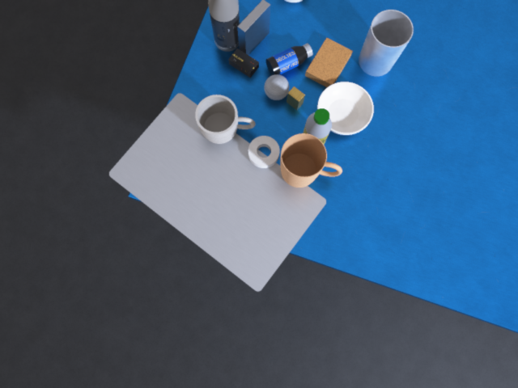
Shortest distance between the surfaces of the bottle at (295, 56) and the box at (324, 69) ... 7 millimetres
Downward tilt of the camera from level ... 78 deg
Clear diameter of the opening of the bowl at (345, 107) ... 119 millimetres
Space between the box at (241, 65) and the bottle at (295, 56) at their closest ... 16 millimetres
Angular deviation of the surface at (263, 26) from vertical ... 0 deg
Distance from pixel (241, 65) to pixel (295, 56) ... 125 millimetres
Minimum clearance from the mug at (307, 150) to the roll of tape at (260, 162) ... 11 millimetres
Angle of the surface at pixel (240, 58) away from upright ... 90 deg
